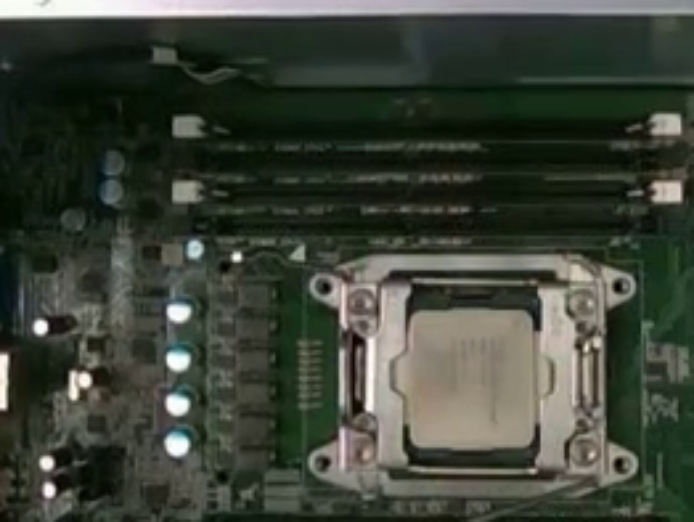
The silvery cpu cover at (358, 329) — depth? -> Approximately 13.2 in.
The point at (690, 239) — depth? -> Approximately 12.9 in.
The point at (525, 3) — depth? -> Approximately 7.3 in.
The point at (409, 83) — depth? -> Approximately 13.1 in.
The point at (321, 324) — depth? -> Approximately 13.4 in.
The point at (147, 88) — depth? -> Approximately 13.4 in.
